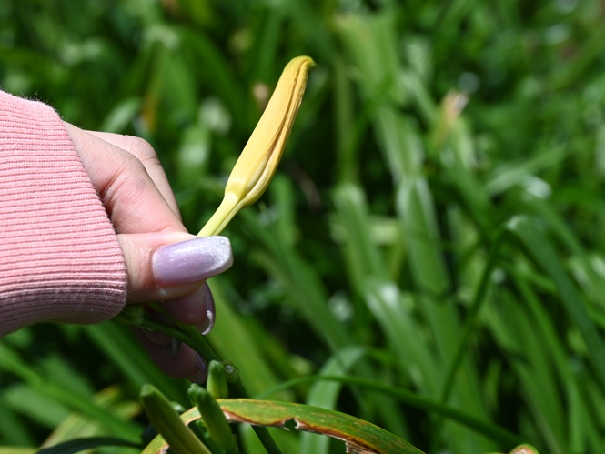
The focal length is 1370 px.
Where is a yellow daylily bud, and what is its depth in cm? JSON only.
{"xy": [262, 146], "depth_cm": 47.3}
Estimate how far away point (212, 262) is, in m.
0.435
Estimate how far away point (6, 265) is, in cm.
43.7
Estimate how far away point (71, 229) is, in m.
0.445
